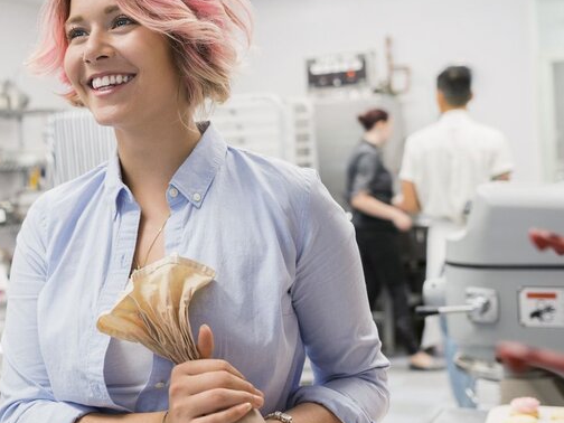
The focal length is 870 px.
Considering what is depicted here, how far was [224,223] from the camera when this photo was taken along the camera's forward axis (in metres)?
1.16

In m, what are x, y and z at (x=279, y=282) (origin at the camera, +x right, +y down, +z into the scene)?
(-0.01, 0.09, 1.14)

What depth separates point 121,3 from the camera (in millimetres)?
1121

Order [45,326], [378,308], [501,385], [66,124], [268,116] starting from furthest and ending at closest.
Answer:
[378,308] > [268,116] > [66,124] > [501,385] > [45,326]

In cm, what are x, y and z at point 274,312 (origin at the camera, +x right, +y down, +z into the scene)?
(-1, 13, 114)

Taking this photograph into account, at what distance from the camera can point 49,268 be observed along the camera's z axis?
120cm

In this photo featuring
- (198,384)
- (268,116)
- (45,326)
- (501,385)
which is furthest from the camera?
(268,116)

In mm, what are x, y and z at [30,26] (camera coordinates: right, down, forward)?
(-2231, -1656, 7482)

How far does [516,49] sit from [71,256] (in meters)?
6.54

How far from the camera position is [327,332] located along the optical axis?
47.4 inches

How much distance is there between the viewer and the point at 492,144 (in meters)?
4.82

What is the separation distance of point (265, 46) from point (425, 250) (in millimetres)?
2672

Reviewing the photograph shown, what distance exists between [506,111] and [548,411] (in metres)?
5.75

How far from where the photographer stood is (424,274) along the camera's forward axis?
258 inches

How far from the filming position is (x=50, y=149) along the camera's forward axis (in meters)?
3.15

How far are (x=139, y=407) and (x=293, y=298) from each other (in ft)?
0.82

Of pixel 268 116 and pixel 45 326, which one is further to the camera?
pixel 268 116

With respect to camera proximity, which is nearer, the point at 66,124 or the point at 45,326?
the point at 45,326

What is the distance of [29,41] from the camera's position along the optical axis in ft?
24.2

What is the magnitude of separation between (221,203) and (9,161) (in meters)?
5.55

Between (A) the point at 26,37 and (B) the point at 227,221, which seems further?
(A) the point at 26,37

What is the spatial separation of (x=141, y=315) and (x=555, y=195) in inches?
49.7

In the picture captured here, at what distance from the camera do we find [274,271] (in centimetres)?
114
